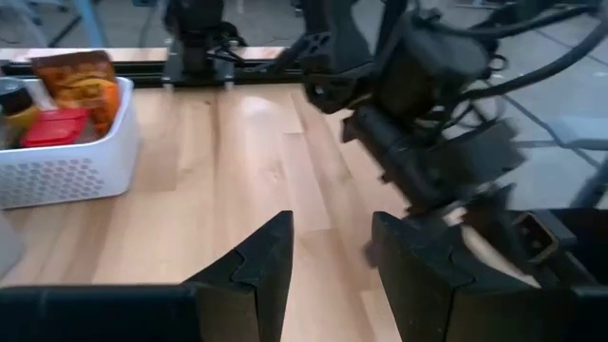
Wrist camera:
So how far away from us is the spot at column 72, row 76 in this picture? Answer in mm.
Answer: about 363 millimetres
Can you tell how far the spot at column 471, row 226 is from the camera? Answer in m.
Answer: about 0.293 metres
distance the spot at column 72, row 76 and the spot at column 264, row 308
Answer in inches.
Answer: about 16.8 inches
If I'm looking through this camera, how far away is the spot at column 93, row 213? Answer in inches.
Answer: about 13.6 inches
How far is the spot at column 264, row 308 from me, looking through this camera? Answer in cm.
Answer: about 6.6 centimetres
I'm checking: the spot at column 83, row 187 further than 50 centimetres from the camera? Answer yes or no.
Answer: no
